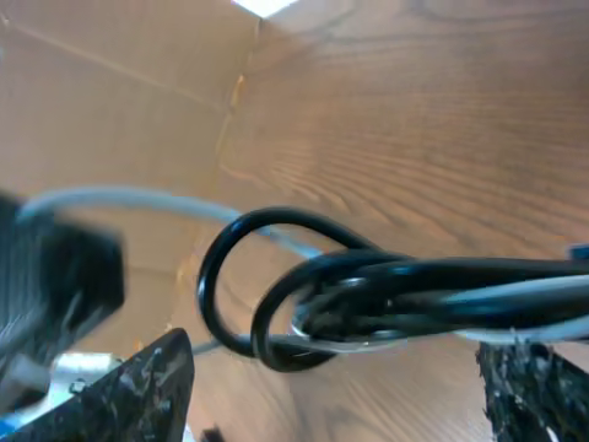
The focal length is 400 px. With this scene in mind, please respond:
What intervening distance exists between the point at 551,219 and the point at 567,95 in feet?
0.30

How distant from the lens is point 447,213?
0.34 m

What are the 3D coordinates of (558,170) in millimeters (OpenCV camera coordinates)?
(188, -36, 268)

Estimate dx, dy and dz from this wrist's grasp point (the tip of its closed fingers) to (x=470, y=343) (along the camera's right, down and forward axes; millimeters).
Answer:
(130, 60, 204)

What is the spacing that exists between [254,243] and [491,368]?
1.899 ft

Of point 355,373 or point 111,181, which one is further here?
point 111,181

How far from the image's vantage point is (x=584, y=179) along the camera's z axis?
253mm

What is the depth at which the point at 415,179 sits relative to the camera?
385 mm

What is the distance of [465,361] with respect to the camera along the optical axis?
0.30 metres

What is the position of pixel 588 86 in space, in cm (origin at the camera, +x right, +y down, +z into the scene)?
(20.7, -9.5, 26.3)

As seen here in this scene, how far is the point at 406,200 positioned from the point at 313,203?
16.9 cm

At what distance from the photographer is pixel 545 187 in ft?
0.90

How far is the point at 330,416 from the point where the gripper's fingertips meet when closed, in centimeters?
36.4

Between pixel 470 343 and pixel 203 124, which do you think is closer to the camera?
pixel 470 343

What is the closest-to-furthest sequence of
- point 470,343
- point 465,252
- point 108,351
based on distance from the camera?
point 470,343
point 465,252
point 108,351

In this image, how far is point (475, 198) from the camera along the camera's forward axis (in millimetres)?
322

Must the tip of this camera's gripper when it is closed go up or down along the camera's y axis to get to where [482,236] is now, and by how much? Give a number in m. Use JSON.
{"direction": "up", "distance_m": 0.022}

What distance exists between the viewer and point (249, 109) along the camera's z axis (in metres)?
0.80

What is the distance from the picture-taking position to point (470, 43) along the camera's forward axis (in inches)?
14.25

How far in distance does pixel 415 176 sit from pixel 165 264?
0.68 meters

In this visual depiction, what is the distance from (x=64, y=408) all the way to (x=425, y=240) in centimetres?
33.1

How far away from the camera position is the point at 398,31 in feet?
1.51

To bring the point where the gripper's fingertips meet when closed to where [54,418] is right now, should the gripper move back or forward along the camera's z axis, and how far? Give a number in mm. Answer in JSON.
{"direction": "back", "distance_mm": 30}

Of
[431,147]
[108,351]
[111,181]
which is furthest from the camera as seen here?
[108,351]

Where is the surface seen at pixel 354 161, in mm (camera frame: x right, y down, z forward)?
(72, -72, 476)

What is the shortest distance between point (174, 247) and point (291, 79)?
463 millimetres
